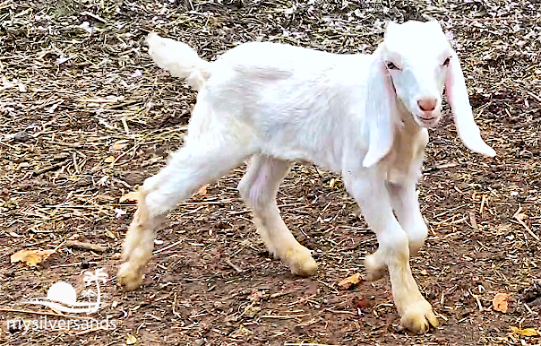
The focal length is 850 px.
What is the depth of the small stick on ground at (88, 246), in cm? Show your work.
Opposite edges: (66, 242), (106, 250)
Actual span ≈ 21.3 cm
Span in pixels = √((106 - 66)² + (250 - 242)²) = 41 px
Distance from the camera = focal length × actual span / span in pixels = 850 × 21.3 / 41 = 441.6 cm
